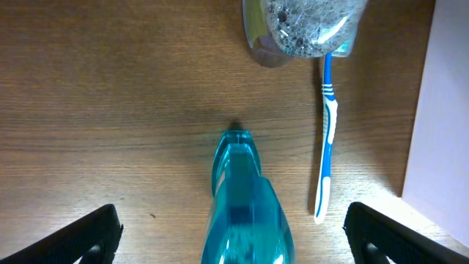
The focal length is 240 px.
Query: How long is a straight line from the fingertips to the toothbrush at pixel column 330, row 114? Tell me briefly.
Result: My estimate: 14.0 cm.
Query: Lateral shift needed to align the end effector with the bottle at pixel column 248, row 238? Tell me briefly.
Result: It's 0.5 cm right.
